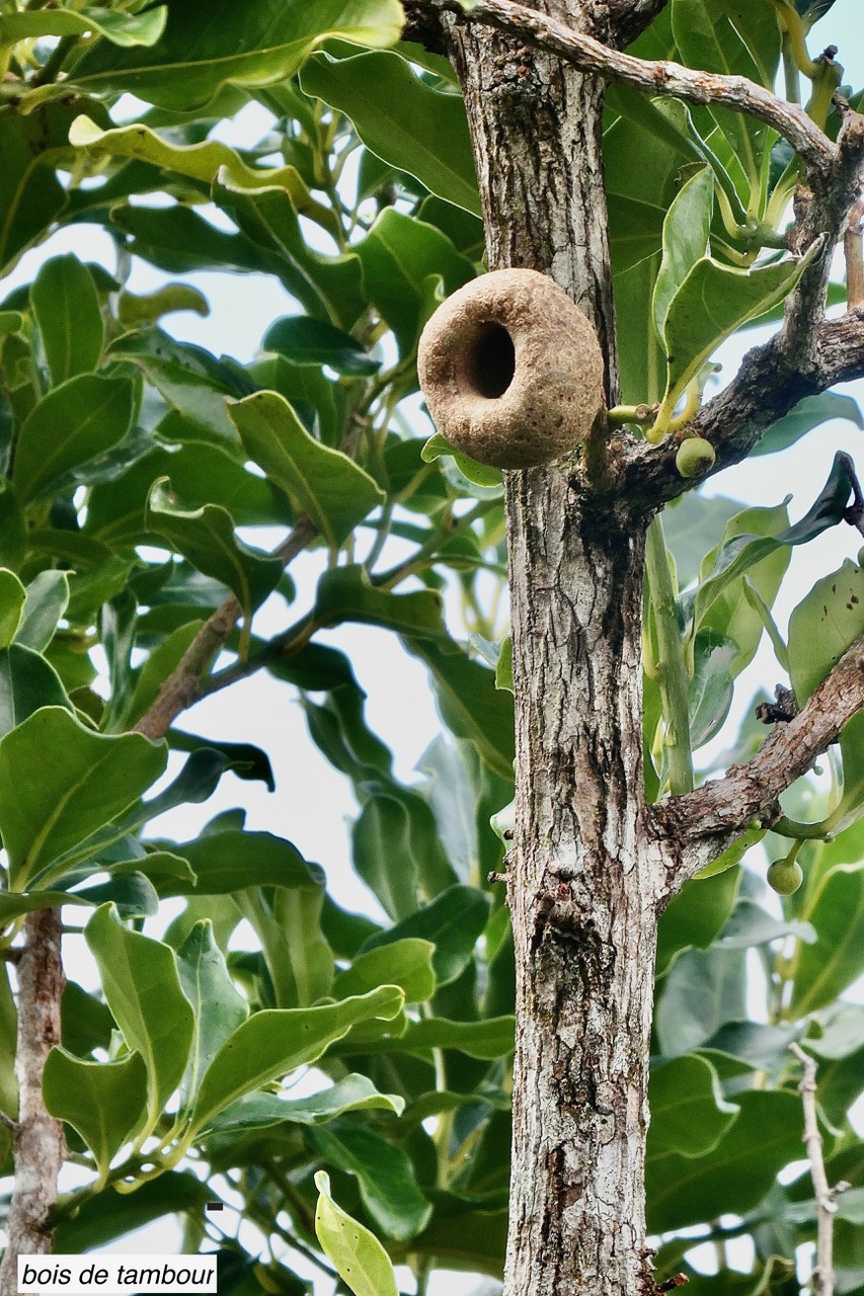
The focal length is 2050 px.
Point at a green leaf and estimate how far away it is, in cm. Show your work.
Position in the image: (183, 156)
Endpoints: (69, 130), (305, 186)
Apparent size = sqrt((305 - 69)^2 + (186 - 130)^2) = 243 px
Physical size ≈ 7.2 cm
Distance = focal length * physical size / apparent size = 2050 * 7.2 / 243 = 60.7 cm
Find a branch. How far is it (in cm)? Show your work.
Position in the image: (209, 648)
Endpoints: (144, 734), (308, 518)
Apparent size = sqrt((308 - 144)^2 + (734 - 518)^2) = 271 px
Physical size ≈ 8.8 cm
Distance = focal length * physical size / apparent size = 2050 * 8.8 / 271 = 66.6 cm
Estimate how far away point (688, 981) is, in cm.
73.5
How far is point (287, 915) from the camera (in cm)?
68.2
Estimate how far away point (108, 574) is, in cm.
69.6
